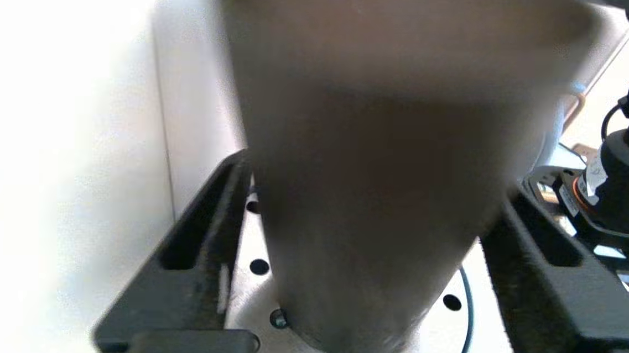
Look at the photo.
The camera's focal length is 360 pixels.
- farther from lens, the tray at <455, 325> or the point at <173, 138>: the tray at <455, 325>
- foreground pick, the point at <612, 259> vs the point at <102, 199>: the point at <102, 199>
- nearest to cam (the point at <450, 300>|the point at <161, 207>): the point at <161, 207>
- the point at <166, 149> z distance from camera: 0.12 m
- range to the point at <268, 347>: 0.13 m
